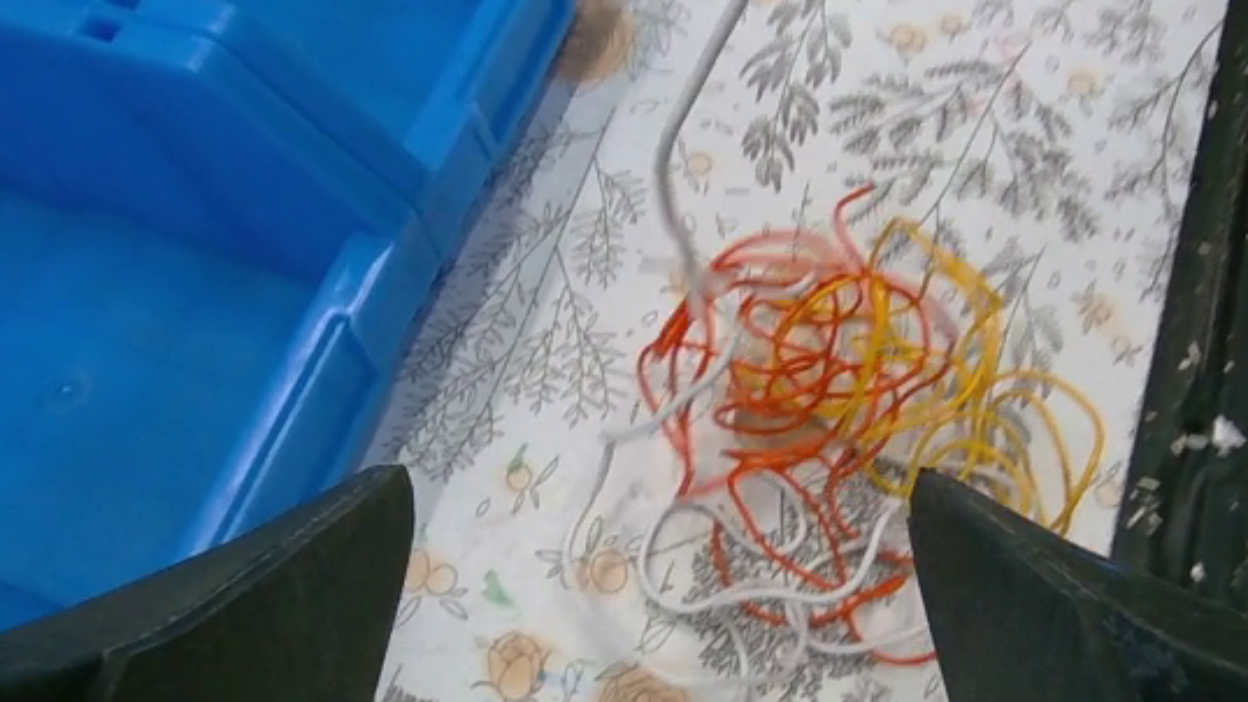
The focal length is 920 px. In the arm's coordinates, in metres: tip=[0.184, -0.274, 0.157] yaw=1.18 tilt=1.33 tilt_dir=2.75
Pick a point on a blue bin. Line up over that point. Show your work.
Blue bin: at (252, 47)
Going straight down, the gripper lands at: (674, 640)
Offset right in the picture ≈ -0.104 m
Offset up in the picture ≈ 0.125 m
Picture right, in the arm's axes = (cos(yaw), sin(yaw)) = (cos(1.18), sin(1.18)) = (0.381, 0.925)
Picture up, in the arm's axes = (-sin(yaw), cos(yaw)) = (-0.925, 0.381)
Move = offset right × picture right + offset up × picture up = -0.104 × (0.381, 0.925) + 0.125 × (-0.925, 0.381) = (-0.155, -0.049) m
Target = tip + move = (0.184, -0.274) + (-0.155, -0.049) = (0.029, -0.323) m
Distance to move = √((-0.155)² + (-0.049)²) = 0.163 m
Lined up already (within 0.02 m)? 0.163 ≥ 0.02, so no
